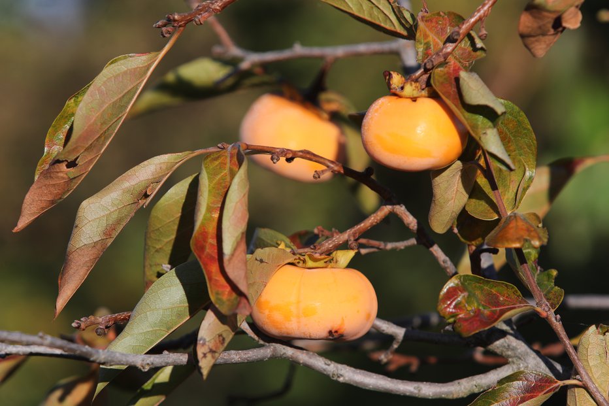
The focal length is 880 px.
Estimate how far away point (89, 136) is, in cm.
32.5
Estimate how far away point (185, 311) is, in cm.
33.3
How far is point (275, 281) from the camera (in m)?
0.34
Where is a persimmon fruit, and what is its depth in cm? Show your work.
Pixel: (315, 304)
Opposite edges: (253, 307), (377, 303)
Apparent span = sqrt((377 - 253)^2 + (307 - 303)^2) = 124 px
Physical span ≈ 4.7 cm
Depth = focal length * physical span / apparent span = 880 * 4.7 / 124 = 33.4 cm
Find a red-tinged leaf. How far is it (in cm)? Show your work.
Pixel: (90, 131)
Opposite edges: (17, 231), (170, 41)
Apparent span = sqrt((170 - 17)^2 + (231 - 41)^2) = 244 px
Physical span ≈ 9.1 cm
Depth = focal length * physical span / apparent span = 880 * 9.1 / 244 = 32.8 cm
